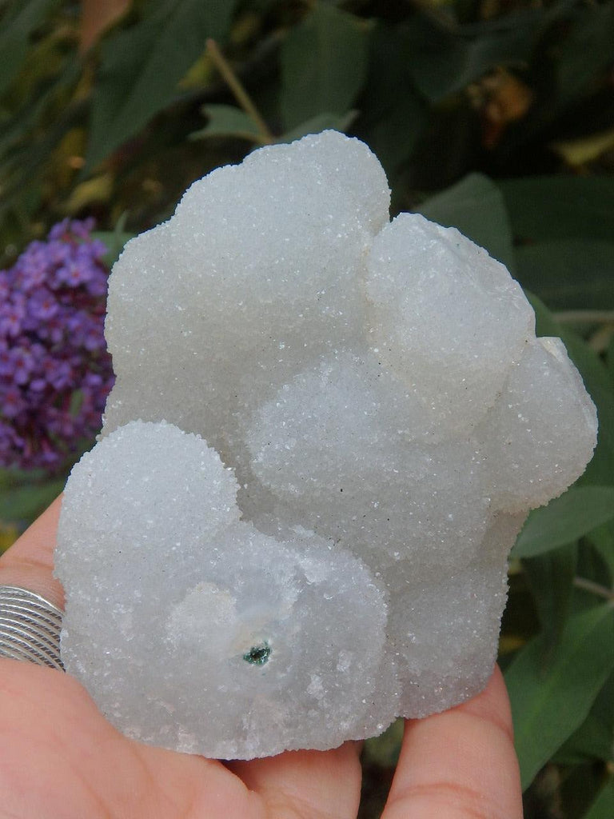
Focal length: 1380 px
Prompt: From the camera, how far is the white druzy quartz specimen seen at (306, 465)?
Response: 9.1 in

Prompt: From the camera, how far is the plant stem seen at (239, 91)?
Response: 12.9 in

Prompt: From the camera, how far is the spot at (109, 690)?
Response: 9.0 in

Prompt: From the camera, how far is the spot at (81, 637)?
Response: 9.1 in

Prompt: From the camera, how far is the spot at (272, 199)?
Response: 9.2 in

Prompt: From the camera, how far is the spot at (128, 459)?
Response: 9.0 in

